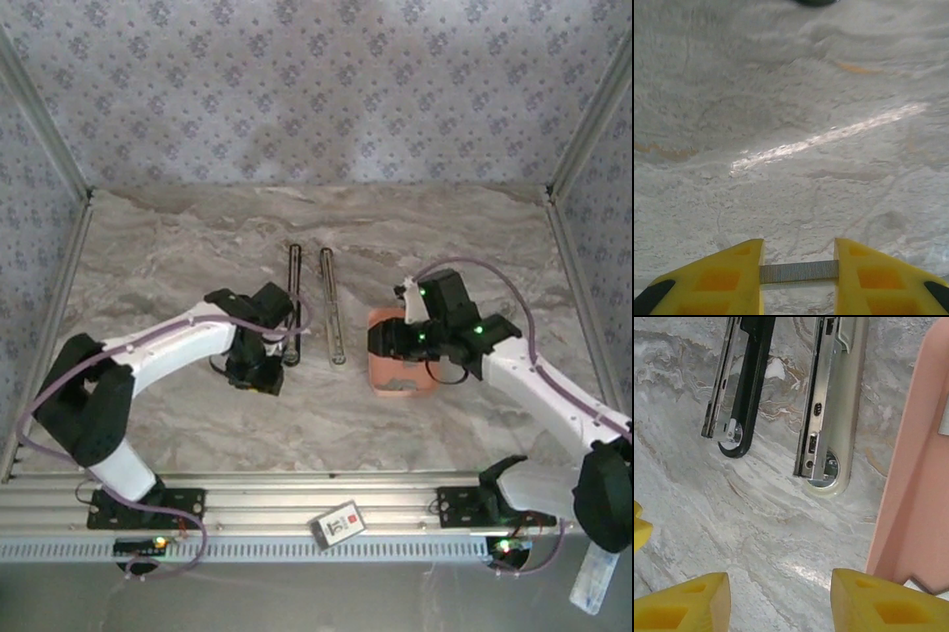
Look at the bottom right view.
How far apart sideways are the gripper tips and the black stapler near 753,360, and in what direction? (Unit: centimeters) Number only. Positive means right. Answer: -2.1
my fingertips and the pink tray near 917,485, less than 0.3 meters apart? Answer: yes
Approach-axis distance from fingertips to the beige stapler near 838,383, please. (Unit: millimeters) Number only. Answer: 144
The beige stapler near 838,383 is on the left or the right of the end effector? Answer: right
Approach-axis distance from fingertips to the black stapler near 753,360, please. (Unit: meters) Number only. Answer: 0.208
